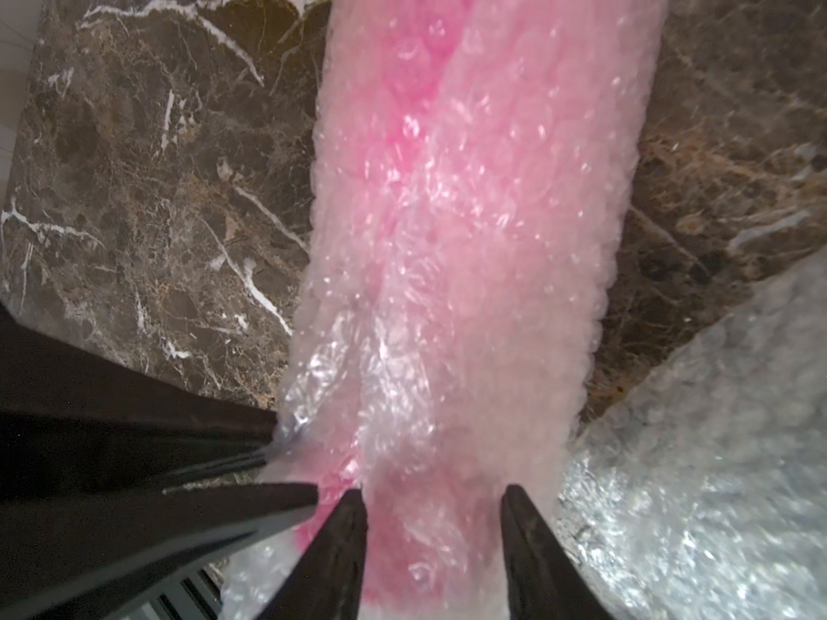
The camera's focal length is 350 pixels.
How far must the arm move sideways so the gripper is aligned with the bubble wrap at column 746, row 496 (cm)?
10.5 cm to the right.
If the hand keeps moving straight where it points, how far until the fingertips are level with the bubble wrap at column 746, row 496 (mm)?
16 mm.
